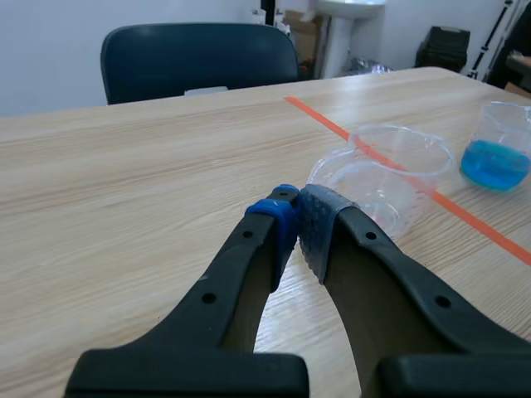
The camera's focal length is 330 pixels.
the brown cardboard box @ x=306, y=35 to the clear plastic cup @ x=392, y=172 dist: 2304 mm
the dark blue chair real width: 125 mm
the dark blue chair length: 393 mm
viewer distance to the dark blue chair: 621 mm
